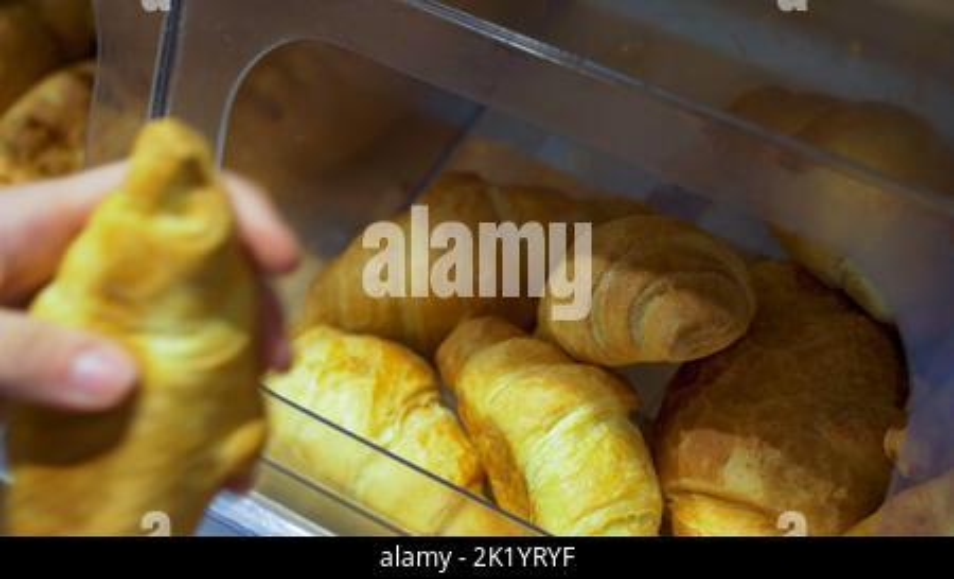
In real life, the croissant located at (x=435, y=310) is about fourteen centimetres long.
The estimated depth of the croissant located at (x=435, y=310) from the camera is seventy-one centimetres.
